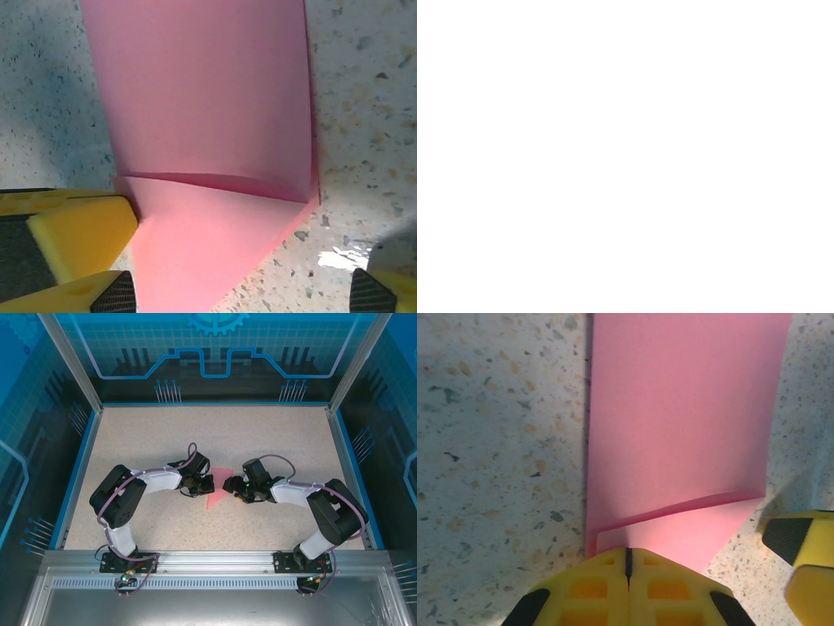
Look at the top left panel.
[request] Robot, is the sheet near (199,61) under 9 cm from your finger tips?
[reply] yes
